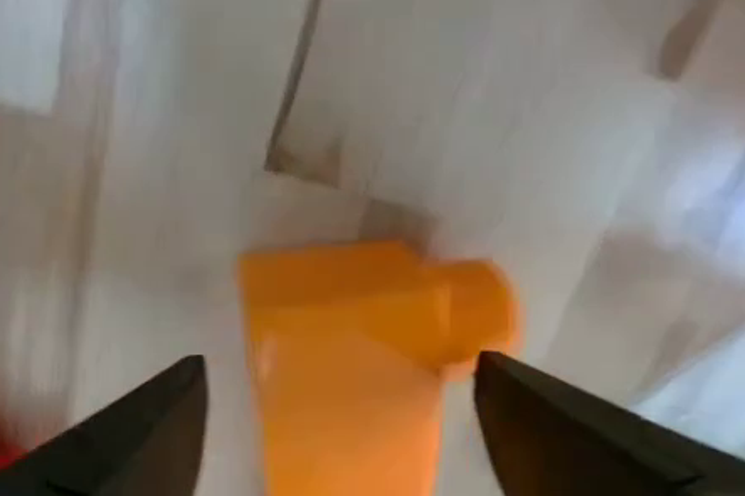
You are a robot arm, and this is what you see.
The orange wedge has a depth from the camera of 10.5 centimetres.
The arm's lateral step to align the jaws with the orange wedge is 0.1 centimetres right.
